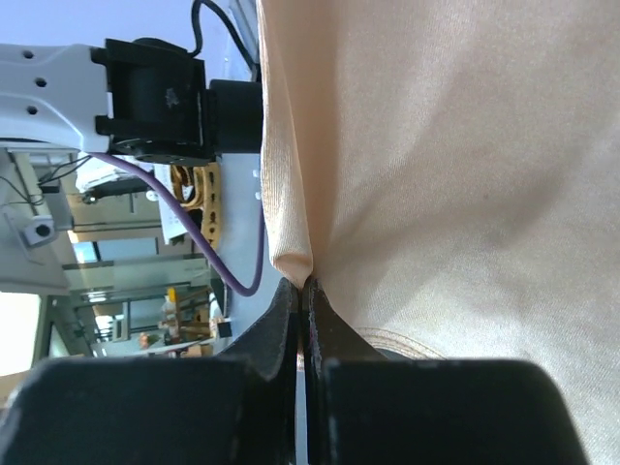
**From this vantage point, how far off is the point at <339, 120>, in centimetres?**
19.3 centimetres

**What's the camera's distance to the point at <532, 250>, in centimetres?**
13.3 centimetres

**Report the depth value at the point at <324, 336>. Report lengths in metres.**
0.088 metres

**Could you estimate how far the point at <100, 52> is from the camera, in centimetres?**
25.7 centimetres

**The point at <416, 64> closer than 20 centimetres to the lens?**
Yes

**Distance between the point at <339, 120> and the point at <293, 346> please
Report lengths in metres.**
0.138 metres

